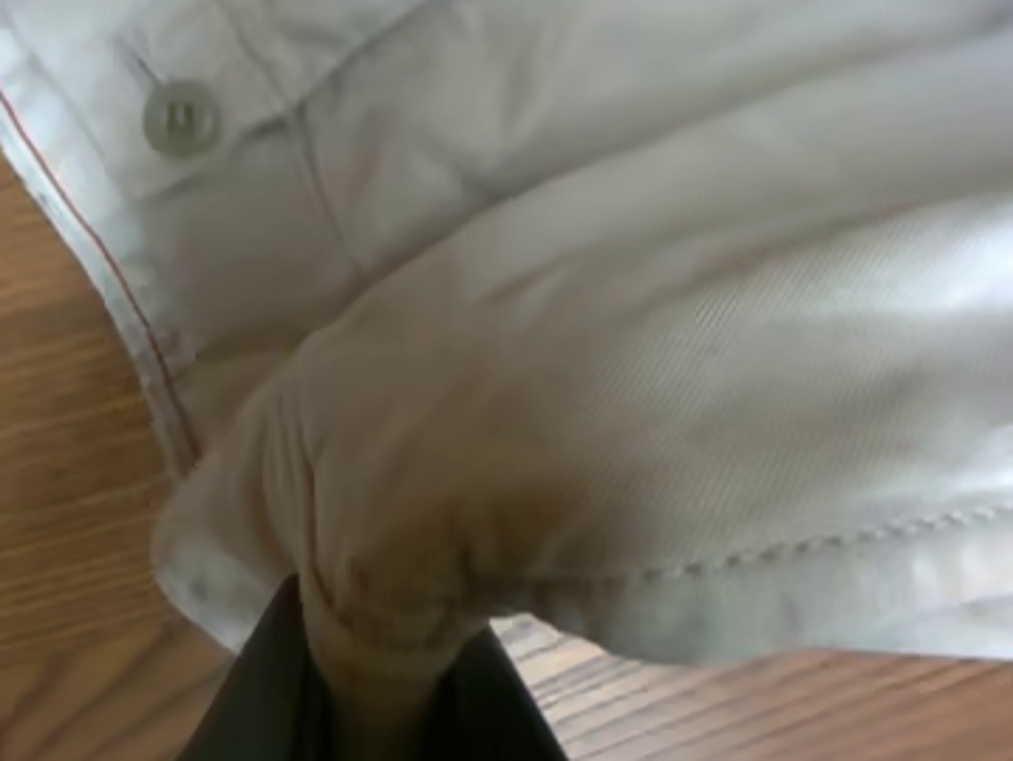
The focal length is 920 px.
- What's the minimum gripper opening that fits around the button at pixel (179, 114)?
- roughly 0.017 m
